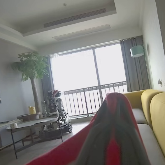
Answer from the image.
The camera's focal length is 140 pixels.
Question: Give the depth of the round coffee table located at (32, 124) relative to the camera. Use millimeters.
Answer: 2461

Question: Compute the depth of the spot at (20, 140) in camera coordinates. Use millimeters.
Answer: 2820

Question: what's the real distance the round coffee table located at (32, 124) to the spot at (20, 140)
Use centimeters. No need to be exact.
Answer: 61

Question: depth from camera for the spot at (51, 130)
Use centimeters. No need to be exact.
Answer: 290

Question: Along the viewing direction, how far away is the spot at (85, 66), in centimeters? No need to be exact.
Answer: 369

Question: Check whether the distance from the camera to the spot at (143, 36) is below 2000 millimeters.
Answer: No.

